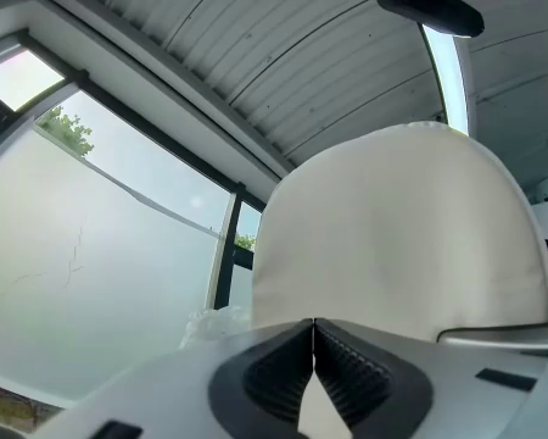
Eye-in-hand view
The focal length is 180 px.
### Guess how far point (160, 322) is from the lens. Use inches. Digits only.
35.0

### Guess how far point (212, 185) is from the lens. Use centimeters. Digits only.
160.8

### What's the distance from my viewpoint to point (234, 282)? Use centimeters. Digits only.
135.3

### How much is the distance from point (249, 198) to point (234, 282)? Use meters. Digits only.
0.839

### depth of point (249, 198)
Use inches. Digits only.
72.5

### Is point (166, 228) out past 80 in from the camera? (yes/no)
No

